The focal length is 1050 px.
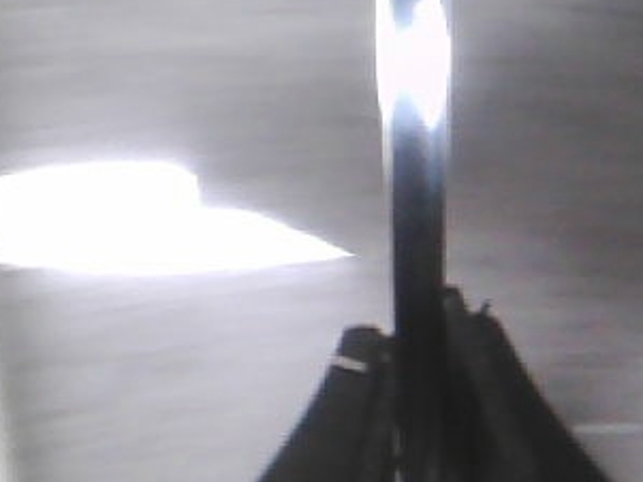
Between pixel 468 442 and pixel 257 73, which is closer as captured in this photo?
pixel 468 442

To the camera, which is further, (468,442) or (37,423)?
(37,423)

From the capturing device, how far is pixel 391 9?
0.287ft

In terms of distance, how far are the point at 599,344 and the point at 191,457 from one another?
0.073 metres

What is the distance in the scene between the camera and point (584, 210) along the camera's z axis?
170 mm

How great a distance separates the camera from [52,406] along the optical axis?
19.1 centimetres

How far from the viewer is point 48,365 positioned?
189 millimetres

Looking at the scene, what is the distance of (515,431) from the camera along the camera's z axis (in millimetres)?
89

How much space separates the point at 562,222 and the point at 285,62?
0.052 meters

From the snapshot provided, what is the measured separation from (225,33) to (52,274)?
0.051m

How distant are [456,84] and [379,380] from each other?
78 mm

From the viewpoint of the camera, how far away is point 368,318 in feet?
0.589

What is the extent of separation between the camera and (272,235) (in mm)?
178

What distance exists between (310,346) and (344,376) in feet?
0.267

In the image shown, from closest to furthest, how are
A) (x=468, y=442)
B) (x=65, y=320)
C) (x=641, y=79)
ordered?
(x=468, y=442), (x=641, y=79), (x=65, y=320)

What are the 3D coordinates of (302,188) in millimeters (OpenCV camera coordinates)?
(-3, -9, 175)

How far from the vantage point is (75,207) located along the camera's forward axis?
7.12 inches

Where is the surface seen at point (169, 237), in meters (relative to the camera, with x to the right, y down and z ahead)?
(-0.025, -0.001, 0.180)

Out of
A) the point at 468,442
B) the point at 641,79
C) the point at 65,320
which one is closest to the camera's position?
the point at 468,442

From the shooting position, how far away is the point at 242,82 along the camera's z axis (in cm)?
17.1

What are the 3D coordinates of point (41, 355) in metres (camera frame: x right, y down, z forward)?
(-0.047, 0.019, 0.189)

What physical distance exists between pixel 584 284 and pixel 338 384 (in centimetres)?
8.5
